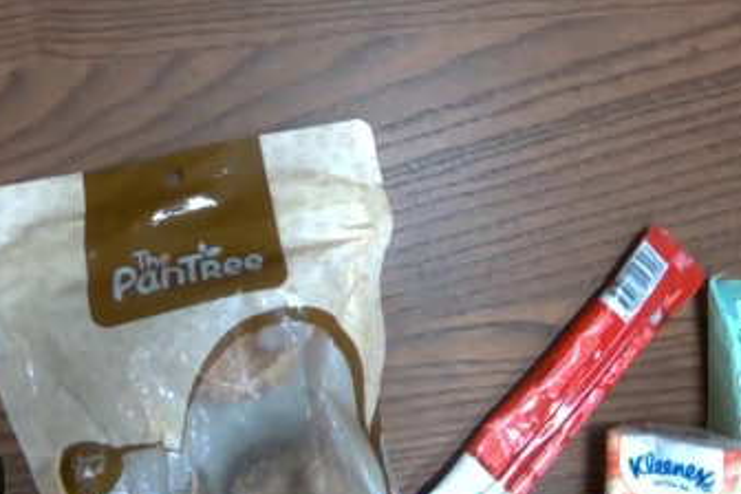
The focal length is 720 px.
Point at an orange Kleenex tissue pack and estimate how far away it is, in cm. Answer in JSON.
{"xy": [680, 490], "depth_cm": 26.8}
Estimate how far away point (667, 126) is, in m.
0.317
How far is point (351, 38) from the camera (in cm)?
29.9
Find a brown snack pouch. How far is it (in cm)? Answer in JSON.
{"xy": [175, 292], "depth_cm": 25.3}
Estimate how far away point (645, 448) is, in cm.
27.5
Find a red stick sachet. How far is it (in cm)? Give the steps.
Location: (517, 442)
Edge pixels: (531, 370), (587, 417)
Size in the image = √((587 − 531)² + (417 − 370)²) = 73 px
True size ≈ 3.0 cm
Distance = focal length × true size ÷ size in the image = 720 × 3.0 ÷ 73 = 29.6 cm
